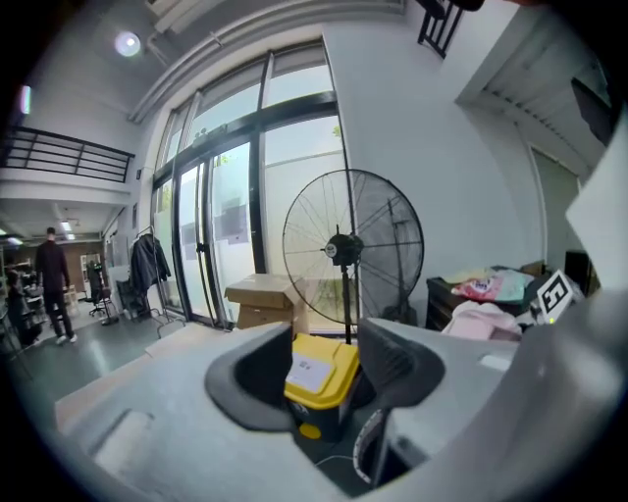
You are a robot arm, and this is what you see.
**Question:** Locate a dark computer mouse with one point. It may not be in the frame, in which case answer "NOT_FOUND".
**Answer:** NOT_FOUND

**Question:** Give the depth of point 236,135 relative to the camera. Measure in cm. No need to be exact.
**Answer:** Around 142 cm.

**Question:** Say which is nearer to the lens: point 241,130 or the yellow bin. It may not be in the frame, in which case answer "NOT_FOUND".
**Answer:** The yellow bin.

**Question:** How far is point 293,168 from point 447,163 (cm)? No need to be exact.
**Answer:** Around 140 cm.

